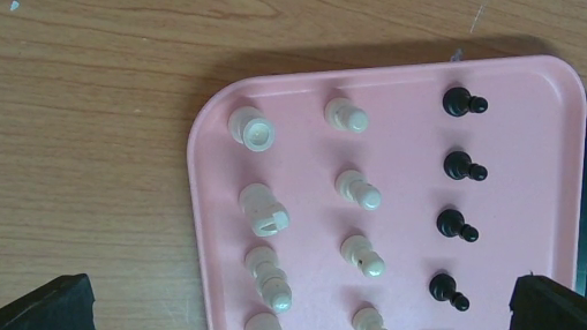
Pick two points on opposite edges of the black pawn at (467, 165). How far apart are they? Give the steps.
Real span ~ 2.1 cm
Edges: (444, 164), (483, 166)
Span in pixels = sqrt((483 - 444)**2 + (166 - 164)**2) = 39 px
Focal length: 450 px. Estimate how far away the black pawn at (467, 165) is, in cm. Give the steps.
Distance = focal length * real span / span in pixels = 450 * 2.1 / 39 = 24.2 cm
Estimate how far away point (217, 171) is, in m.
0.21
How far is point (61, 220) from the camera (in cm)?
19.8
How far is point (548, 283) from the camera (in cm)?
8.6
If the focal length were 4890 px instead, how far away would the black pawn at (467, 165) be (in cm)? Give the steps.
Distance = focal length * real span / span in pixels = 4890 * 2.1 / 39 = 263.3 cm
